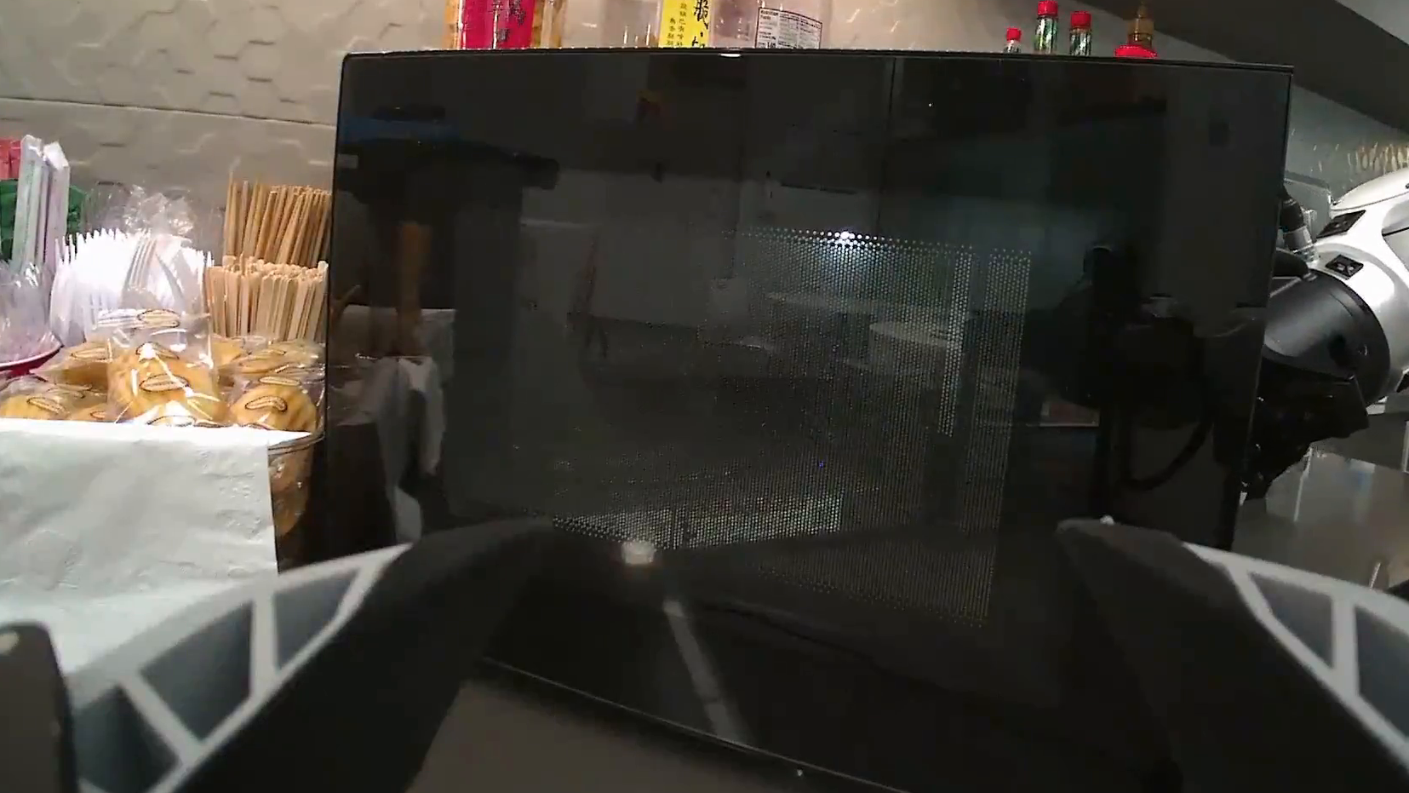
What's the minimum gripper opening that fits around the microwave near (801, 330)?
roughly 297 millimeters
